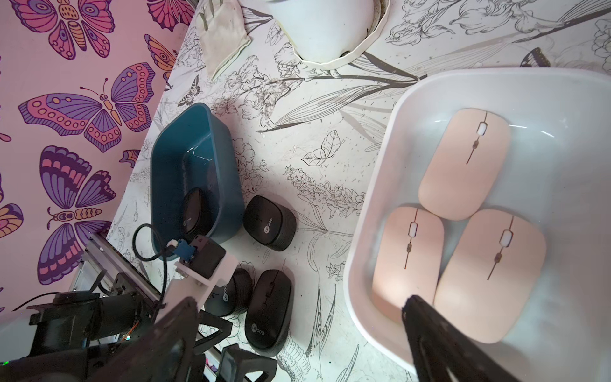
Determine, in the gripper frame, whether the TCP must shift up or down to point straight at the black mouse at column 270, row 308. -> down
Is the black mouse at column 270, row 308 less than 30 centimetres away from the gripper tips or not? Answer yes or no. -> yes
